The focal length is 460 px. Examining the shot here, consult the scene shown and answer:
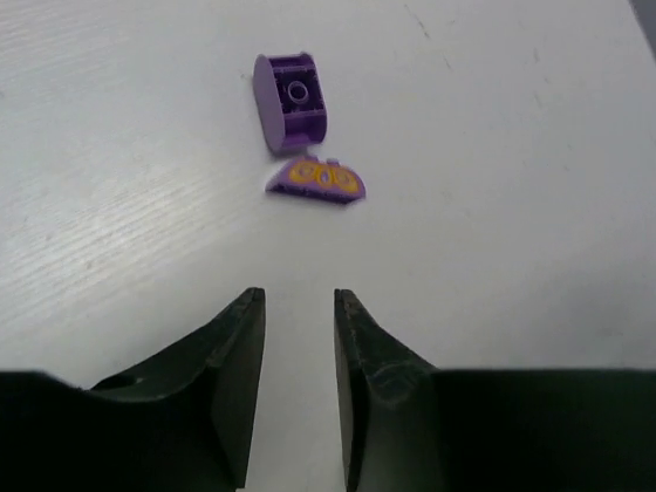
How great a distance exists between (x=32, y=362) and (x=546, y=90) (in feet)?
1.555

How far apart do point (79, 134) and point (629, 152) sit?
50.9 centimetres

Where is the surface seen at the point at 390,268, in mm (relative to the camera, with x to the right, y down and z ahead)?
(48, 18, 358)

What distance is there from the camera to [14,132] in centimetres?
26.6

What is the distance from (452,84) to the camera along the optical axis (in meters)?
0.398

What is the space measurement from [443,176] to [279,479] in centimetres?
26.3

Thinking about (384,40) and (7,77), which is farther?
(384,40)

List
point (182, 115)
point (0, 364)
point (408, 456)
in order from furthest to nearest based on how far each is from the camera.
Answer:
point (182, 115), point (0, 364), point (408, 456)

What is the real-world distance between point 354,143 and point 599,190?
0.268 meters

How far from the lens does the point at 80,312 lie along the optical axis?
0.272m

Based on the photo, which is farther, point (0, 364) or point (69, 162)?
point (69, 162)

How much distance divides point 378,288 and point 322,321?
5.2 cm

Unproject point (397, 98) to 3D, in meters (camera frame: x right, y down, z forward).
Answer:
(0.056, -0.119, 0.375)

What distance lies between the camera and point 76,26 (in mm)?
285

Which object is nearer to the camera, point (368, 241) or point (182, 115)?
point (182, 115)

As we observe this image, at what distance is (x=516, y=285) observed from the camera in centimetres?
40.5

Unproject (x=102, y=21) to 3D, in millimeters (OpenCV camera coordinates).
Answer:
(-146, -145, 291)

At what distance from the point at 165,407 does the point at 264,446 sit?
0.278 metres

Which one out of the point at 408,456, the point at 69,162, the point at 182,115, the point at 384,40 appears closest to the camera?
the point at 408,456

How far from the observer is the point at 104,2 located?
11.52 inches

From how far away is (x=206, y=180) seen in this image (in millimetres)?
309

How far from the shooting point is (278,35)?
339 millimetres

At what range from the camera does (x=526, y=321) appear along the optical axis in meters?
0.406
